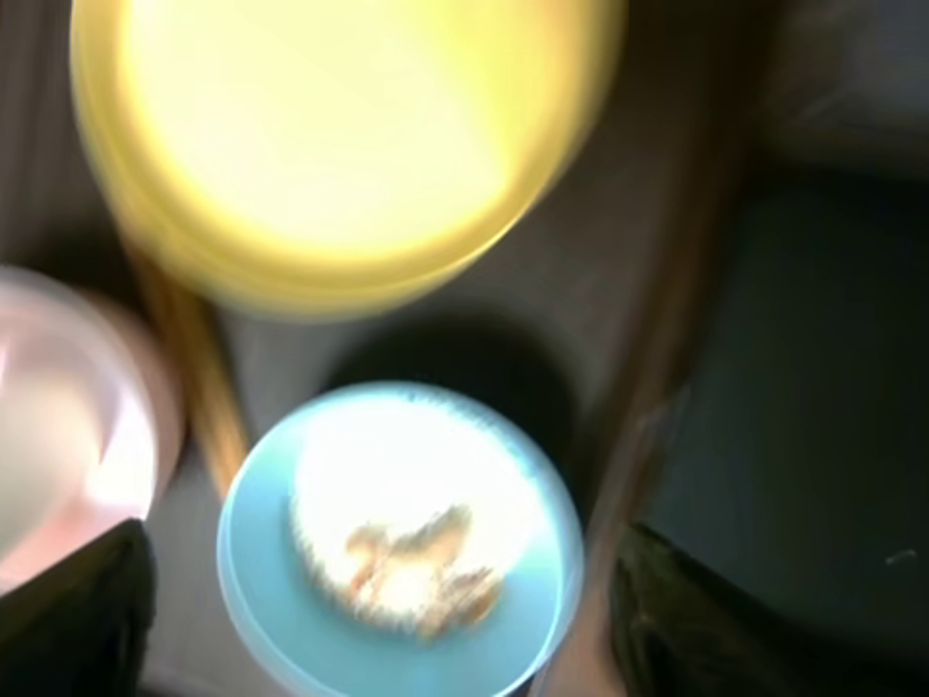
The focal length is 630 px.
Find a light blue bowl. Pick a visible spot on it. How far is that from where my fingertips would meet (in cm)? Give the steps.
Where the fingertips would meet: at (374, 576), depth ≈ 9.5 cm
Light blue bowl: at (331, 657), depth ≈ 25.2 cm
Ahead = object depth - fingertip depth = 25.2 - 9.5 = 15.7 cm
Right of the fingertips ≈ -1.7 cm
Down from the fingertips ≈ 9.1 cm
Distance = sqrt(ahead^2 + right^2 + down^2) = sqrt(15.7^2 + (-1.7)^2 + 9.1^2) = 18.2 cm
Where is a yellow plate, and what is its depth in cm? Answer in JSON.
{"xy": [331, 138], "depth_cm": 23.6}
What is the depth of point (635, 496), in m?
0.24
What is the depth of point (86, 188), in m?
0.26
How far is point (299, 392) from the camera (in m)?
0.26
